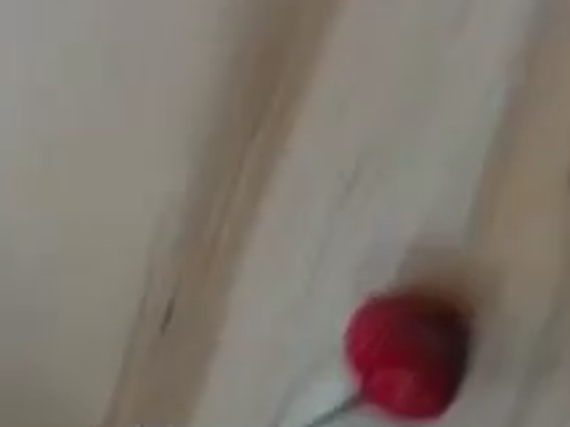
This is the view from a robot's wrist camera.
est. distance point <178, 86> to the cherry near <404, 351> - 6 cm
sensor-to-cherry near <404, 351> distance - 14 cm
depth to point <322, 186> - 16 cm
